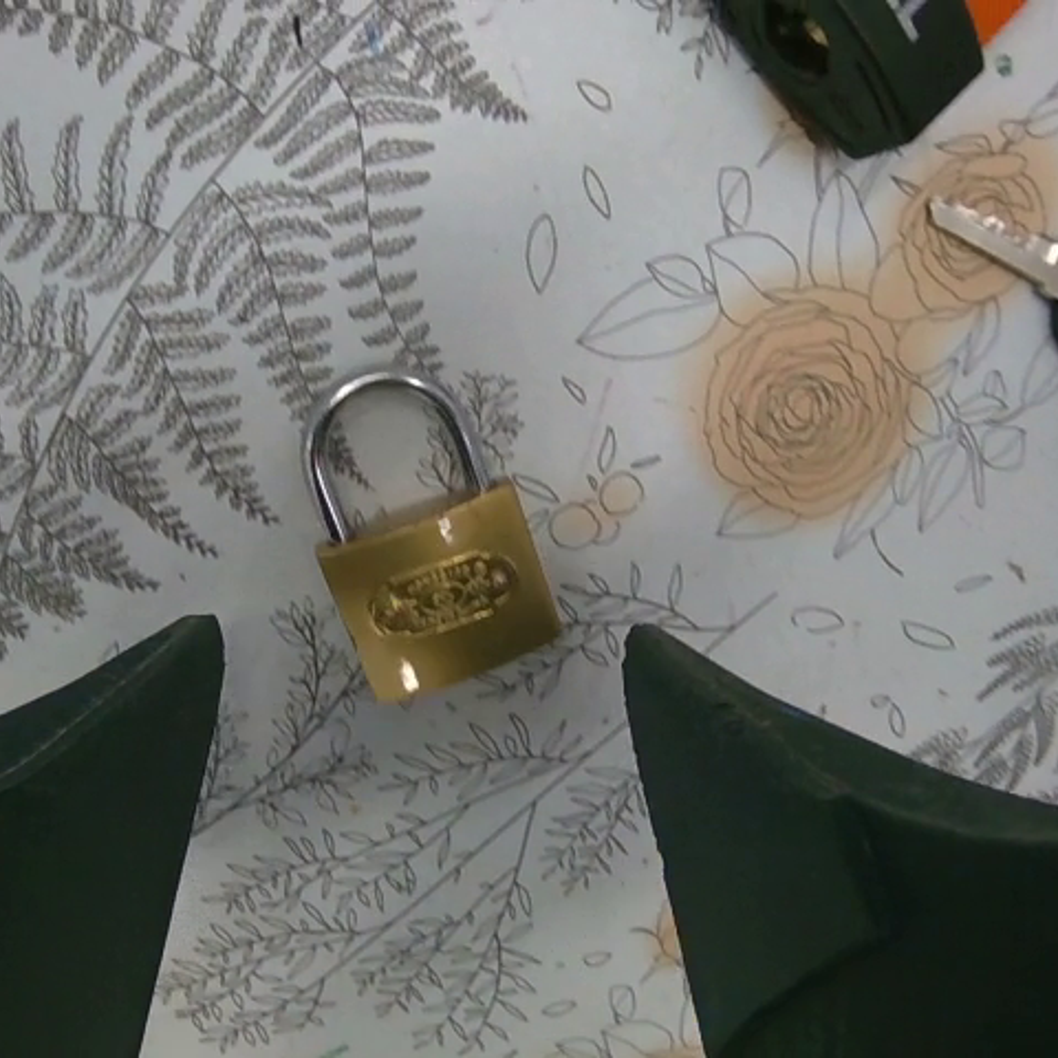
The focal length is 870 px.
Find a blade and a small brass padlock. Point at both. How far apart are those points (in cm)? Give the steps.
Blade: at (1041, 258), depth ≈ 15.3 cm
Small brass padlock: at (441, 596), depth ≈ 15.2 cm
Gap across the image ≈ 12.3 cm
Depth gap = 15.3 − 15.2 = 0.1 cm
Straight-line distance = √(gap across the image² + depth gap²) = √(12.3² + 0.1²) = 12.3 cm
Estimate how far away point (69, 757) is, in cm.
9.0
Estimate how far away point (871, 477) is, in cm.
16.4
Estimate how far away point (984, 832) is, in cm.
6.1
